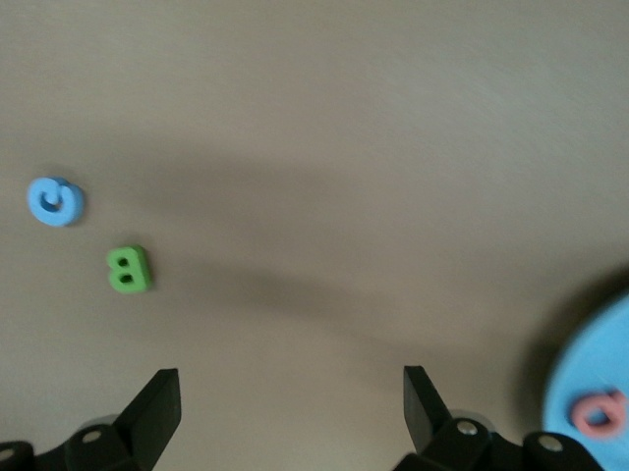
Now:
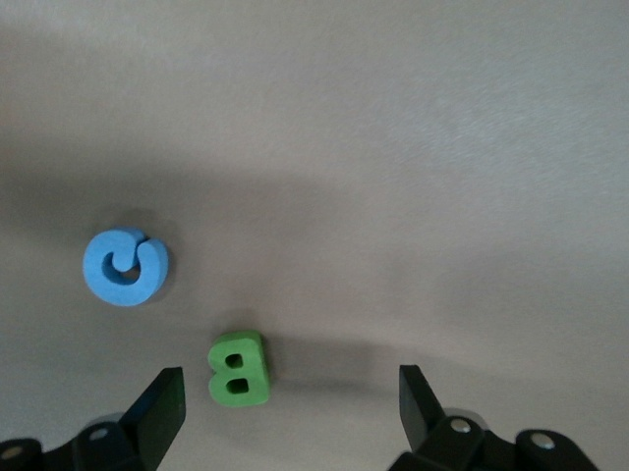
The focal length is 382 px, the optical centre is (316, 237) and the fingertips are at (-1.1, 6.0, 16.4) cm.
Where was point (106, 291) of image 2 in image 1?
[41, 216]
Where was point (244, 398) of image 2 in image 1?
[130, 287]
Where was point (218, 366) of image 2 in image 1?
[113, 265]
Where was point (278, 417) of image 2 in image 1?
[157, 304]
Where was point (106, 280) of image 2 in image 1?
[41, 208]
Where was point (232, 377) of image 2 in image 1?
[122, 272]
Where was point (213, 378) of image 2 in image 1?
[110, 271]
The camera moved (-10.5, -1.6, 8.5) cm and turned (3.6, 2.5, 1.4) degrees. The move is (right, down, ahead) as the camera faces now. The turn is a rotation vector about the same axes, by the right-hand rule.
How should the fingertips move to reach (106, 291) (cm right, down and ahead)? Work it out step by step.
Match in image 1: (41, 216)
Lens distortion: small
Without the rotation = (41, 216) rotated by (-3.6, -2.5, -1.4) degrees = (15, 247)
Shift in x = 15 − 106 = -91 px
Pixels from centre = 15 − 316 = -301 px
Depth = (focal length × move right − pixels from centre × move ahead) ÷ shift = (382 × (-10.5) − (-301) × 8.5) ÷ (-91) = (-4011 − (-2558.5)) ÷ (-91) = -1452.5 ÷ (-91) = 16.0 cm
Right of the camera = (x − centre x) × depth ÷ focal length = (106 − 316) × 16.0 ÷ 382 = -8.8 cm
Down from the camera = (y − centre y) × depth ÷ focal length = (291 − 237) × 16.0 ÷ 382 = 2.3 cm
Offset = (right, down, depth) − fingertips = (-8.8, 2.3, 16.0) − (-1.1, 6.0, 16.4) = (-7.7, -3.7, -0.4) cm
Between the fingers? no
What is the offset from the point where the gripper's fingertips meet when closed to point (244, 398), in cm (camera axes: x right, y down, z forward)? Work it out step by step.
Match in image 1: (130, 287)
Lens distortion: small
Without the rotation = (130, 287) rotated by (-3.6, -2.5, -1.4) degrees = (108, 318)
Shift in x = 108 − 244 = -136 px
Pixels from centre = 108 − 316 = -208 px
Depth = (focal length × move right − pixels from centre × move ahead) ÷ shift = (382 × (-10.5) − (-208) × 8.5) ÷ (-136) = (-4011 − (-1768)) ÷ (-136) = -2243 ÷ (-136) = 16.5 cm
Right of the camera ≈ -3.2 cm
Down from the camera ≈ 7.1 cm
Offset = (right, down, depth) − fingertips = (-3.2, 7.1, 16.5) − (-1.1, 6.0, 16.4) = (-2.1, 1.1, 0.1) cm
Between the fingers? maybe
